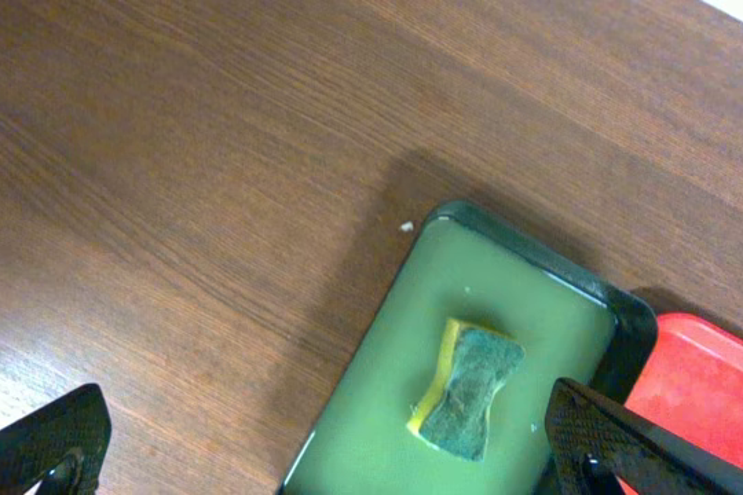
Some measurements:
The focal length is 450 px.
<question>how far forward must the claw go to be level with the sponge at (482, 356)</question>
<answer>188 mm</answer>
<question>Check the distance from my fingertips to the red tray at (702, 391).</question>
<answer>402 mm</answer>
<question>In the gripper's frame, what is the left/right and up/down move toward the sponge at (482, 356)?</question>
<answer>Right: 111 mm / down: 143 mm</answer>
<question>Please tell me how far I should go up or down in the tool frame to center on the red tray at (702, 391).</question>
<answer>Down: 186 mm</answer>
